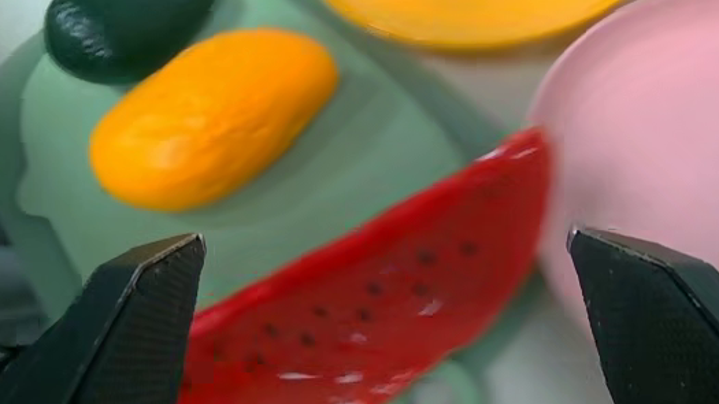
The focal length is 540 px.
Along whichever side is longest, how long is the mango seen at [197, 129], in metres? Roughly 0.106 metres.
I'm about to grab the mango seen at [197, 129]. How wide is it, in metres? Roughly 0.060 metres.
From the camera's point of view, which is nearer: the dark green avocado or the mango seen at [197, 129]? The mango.
